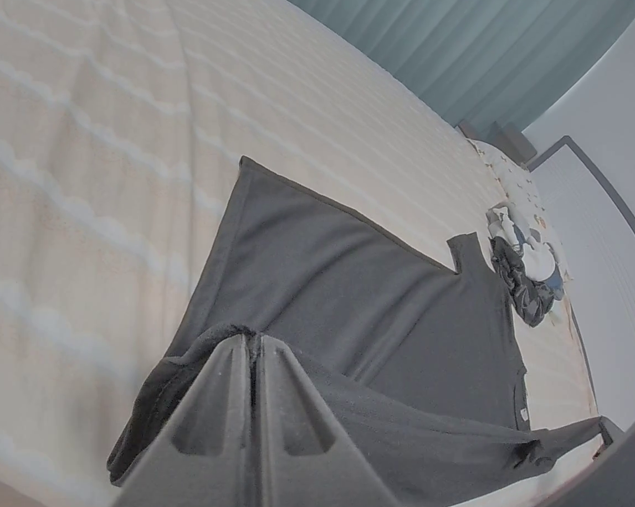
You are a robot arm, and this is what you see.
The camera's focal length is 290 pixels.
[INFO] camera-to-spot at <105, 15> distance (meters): 0.235
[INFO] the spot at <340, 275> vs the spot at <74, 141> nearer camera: spot at <74, 141>
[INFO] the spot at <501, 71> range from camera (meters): 1.342
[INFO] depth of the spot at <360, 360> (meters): 0.264
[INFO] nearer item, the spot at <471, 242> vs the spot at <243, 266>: spot at <243, 266>
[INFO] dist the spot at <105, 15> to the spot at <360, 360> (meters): 0.530
